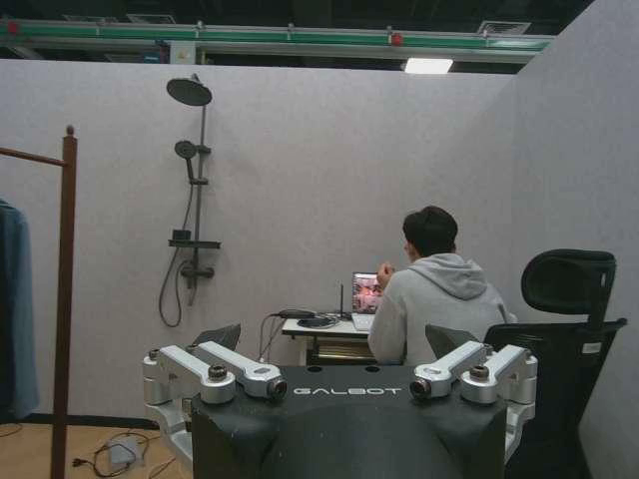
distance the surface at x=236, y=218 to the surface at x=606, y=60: 1.78 m
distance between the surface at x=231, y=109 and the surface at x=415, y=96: 1.06 m
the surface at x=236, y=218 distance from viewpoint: 1.97 m
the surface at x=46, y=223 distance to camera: 1.98 m
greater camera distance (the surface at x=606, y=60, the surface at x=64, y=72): The surface at x=64, y=72
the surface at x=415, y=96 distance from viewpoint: 1.96 m
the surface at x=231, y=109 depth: 1.99 m
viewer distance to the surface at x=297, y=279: 1.95 m
